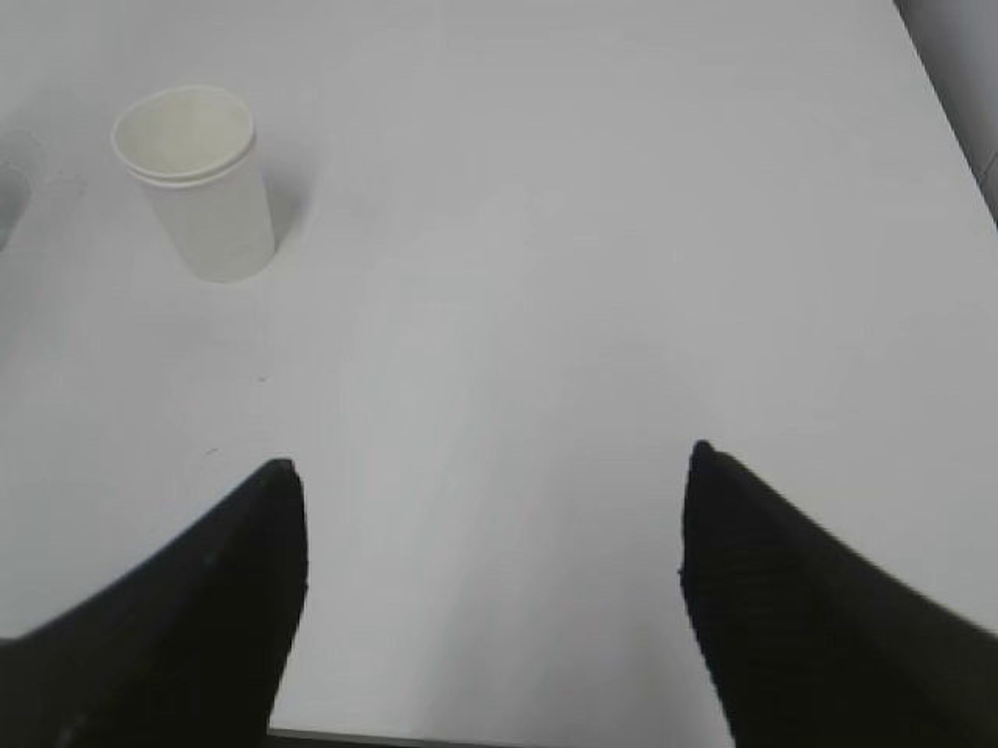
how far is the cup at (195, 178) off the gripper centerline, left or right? 14.3 cm left.
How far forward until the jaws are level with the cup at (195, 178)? 28.5 cm.
